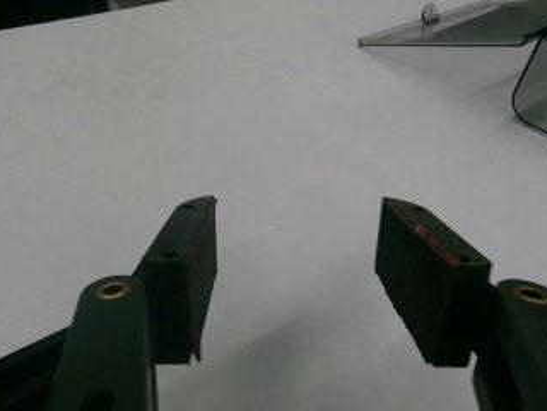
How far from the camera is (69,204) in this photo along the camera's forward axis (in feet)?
0.54

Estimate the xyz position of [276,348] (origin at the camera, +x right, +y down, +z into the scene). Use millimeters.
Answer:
(1, 47, 122)

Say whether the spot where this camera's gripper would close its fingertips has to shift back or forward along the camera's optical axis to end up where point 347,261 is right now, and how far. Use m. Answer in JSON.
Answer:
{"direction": "forward", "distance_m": 0.034}

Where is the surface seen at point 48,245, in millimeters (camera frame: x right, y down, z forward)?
(-93, 17, 149)

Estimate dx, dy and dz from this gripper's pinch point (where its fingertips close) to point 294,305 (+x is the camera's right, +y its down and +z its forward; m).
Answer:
(0.002, 0.028, 0.020)

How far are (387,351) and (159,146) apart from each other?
14.7 centimetres

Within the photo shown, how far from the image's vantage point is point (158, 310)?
0.07m

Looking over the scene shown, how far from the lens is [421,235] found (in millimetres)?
80

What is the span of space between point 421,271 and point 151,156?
15.2cm

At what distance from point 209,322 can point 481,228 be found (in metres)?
0.12

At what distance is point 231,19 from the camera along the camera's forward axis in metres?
0.33

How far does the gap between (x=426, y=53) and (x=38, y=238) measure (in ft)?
0.94

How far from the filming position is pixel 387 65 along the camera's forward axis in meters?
0.27

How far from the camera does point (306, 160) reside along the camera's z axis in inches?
7.58

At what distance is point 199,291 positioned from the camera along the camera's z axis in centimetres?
8.0

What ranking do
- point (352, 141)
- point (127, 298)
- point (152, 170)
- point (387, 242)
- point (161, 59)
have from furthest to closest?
point (161, 59) → point (352, 141) → point (152, 170) → point (387, 242) → point (127, 298)

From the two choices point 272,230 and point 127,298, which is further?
point 272,230

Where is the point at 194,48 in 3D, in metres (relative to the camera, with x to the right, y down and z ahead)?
(-0.062, -0.122, 0.286)

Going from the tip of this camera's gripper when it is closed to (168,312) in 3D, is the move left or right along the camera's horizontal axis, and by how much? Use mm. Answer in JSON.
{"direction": "left", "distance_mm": 27}

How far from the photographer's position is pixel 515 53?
28.9 cm

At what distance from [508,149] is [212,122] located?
0.537 feet

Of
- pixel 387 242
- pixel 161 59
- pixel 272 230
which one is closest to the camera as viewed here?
pixel 387 242

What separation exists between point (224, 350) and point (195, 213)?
0.181ft

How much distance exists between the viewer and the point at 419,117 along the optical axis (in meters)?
0.22

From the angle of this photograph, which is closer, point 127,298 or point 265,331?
point 127,298

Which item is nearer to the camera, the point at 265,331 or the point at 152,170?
the point at 265,331

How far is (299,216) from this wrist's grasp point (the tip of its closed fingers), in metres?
0.05
